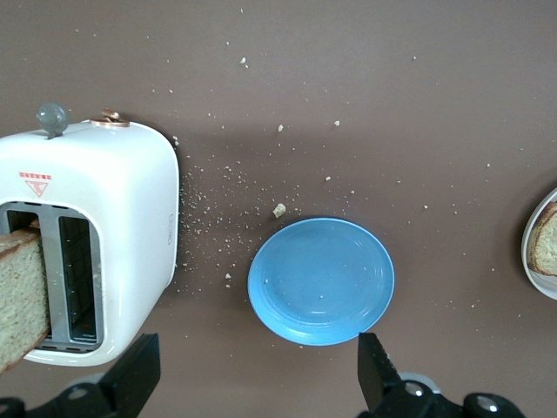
Question: How much distance separates the camera from pixel 251,20 (inches)?
Answer: 14.6 inches

Question: Who is nearer to the camera, pixel 231,203 or pixel 43,168?
Answer: Pixel 43,168

Question: dist pixel 231,203 to pixel 499,16 (inches)?
Answer: 14.7 inches

Question: Depth check: is pixel 78,128 in front of pixel 499,16 from the camera's point of view?
Answer: Yes

Question: What depth does the camera see pixel 414,46 at (inches)?
Answer: 15.0 inches

Question: Give me the range from the camera to pixel 399,106. (in inches)
Answer: 15.8 inches

Question: Distance, pixel 43,168 to pixel 414,46 (inches)?
Answer: 15.3 inches

